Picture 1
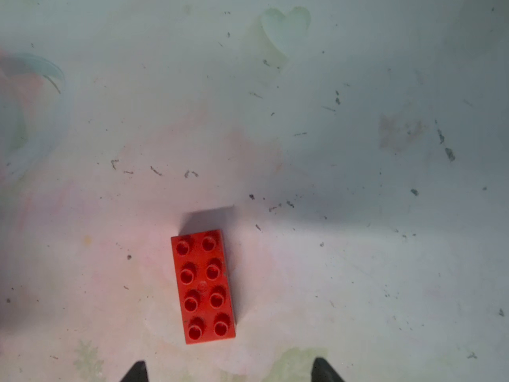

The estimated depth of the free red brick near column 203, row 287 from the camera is 167 mm.
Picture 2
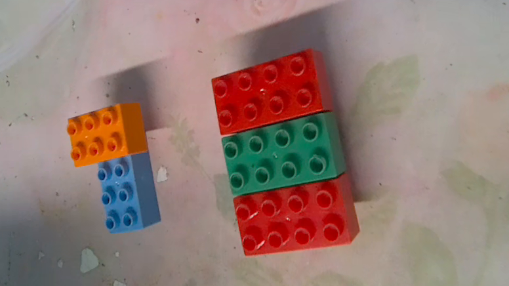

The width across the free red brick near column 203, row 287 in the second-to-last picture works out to 32 mm.
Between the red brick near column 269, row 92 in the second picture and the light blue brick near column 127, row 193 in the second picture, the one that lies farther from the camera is the light blue brick.
